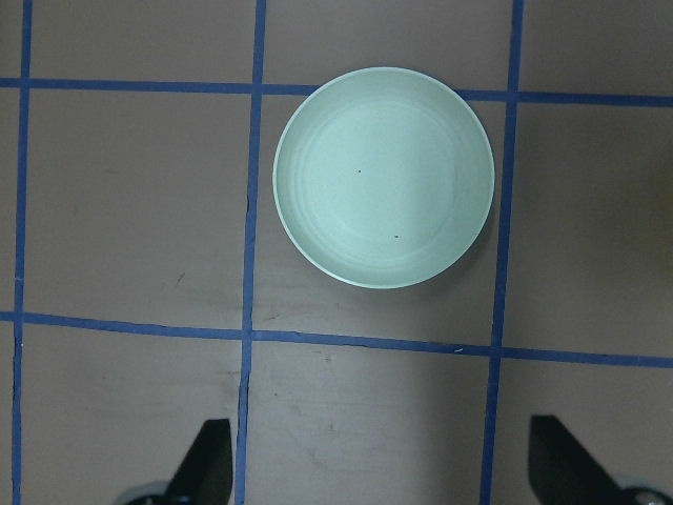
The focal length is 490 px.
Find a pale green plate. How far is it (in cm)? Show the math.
Position in the image: (384, 162)
Endpoints: (273, 177), (493, 177)
Apparent span = 493 - 273 = 220 px
Physical span ≈ 19.9 cm
Depth = focal length * physical span / apparent span = 490 * 19.9 / 220 = 44.3 cm
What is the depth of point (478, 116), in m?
0.455
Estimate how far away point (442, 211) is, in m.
0.458
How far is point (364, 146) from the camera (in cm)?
46.1
